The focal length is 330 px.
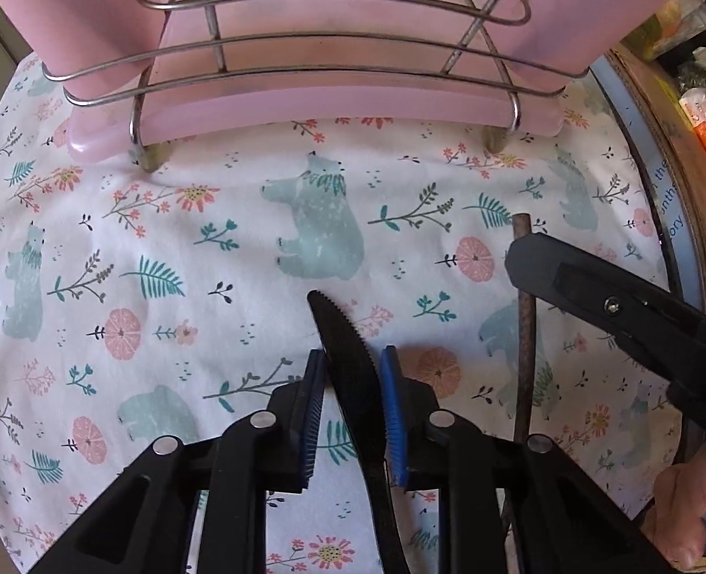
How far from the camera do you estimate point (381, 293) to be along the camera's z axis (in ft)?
0.45

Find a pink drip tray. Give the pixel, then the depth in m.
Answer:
[352, 106], 0.121 m

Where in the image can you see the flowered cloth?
(167,254)

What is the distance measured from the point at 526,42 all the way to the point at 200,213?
0.547 feet

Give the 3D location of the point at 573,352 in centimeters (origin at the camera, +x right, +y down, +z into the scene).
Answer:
(11.9, 3.7, 14.5)

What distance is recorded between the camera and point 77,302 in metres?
0.11

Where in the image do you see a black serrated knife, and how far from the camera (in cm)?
(338, 333), 12.8 cm

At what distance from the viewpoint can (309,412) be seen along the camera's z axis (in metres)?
0.09

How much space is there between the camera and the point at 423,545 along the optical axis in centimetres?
11.5

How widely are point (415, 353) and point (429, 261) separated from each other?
0.135ft

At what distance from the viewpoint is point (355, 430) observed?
11.8 cm

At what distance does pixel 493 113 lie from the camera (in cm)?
13.1

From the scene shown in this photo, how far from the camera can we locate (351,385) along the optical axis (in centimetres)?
12.2

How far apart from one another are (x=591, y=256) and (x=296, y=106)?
0.12 metres

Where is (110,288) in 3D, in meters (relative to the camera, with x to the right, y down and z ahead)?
(-0.109, 0.002, 0.117)

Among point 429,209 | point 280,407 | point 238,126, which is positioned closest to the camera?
point 280,407

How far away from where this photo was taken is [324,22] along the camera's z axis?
12.7 centimetres

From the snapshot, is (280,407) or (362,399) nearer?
(280,407)

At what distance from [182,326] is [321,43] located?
136 mm

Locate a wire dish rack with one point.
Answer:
(331, 40)

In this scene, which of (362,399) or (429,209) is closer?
(362,399)
